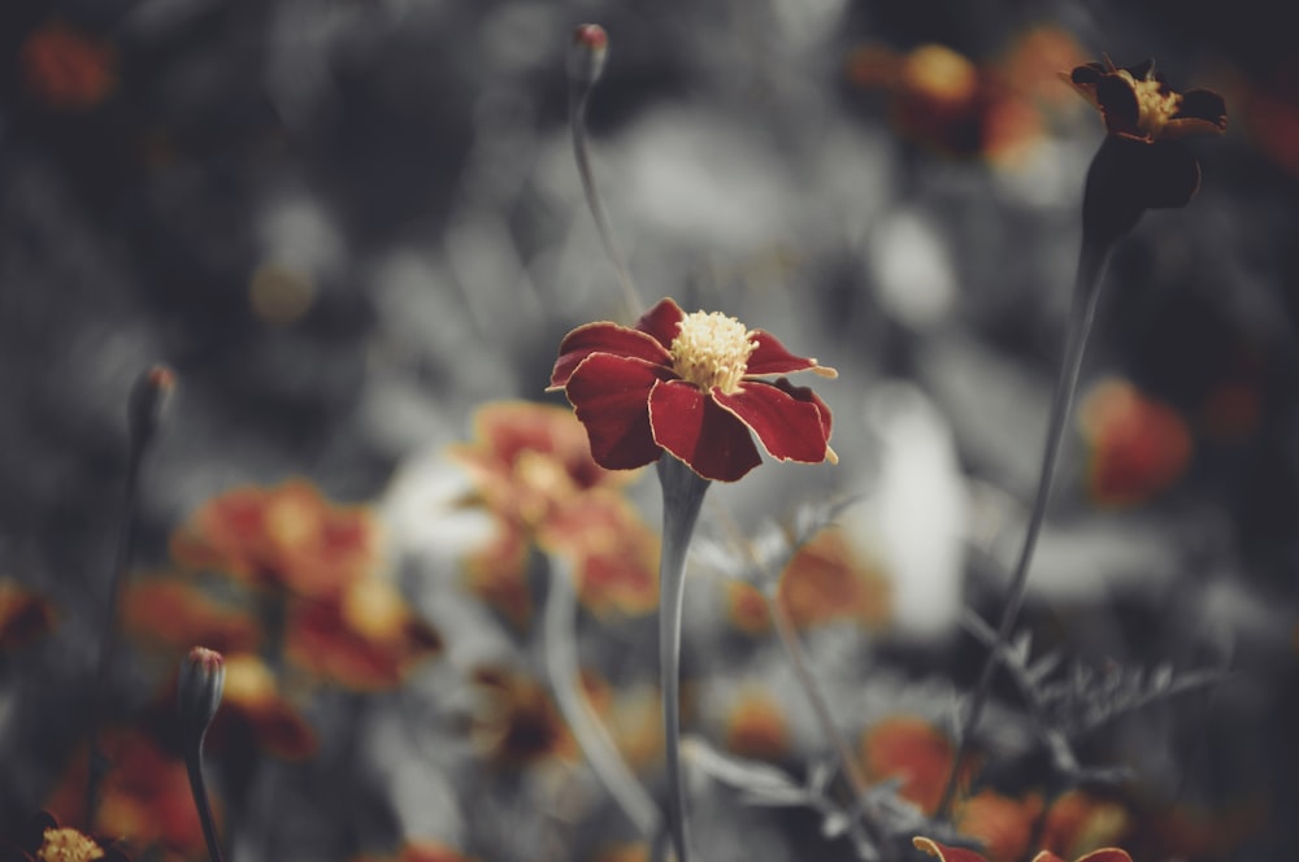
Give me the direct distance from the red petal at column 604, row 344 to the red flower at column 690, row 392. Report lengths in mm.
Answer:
Somewhere around 21 mm.
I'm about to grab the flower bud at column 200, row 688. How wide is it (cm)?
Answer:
0.6 cm or so.
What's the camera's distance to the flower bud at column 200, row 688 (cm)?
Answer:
Around 24.7 cm.
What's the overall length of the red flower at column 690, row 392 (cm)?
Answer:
Around 4.2 cm long.
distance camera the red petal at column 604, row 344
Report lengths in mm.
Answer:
Maybe 277 mm.
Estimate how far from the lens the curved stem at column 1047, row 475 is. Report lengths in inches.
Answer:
Roughly 10.2 in.
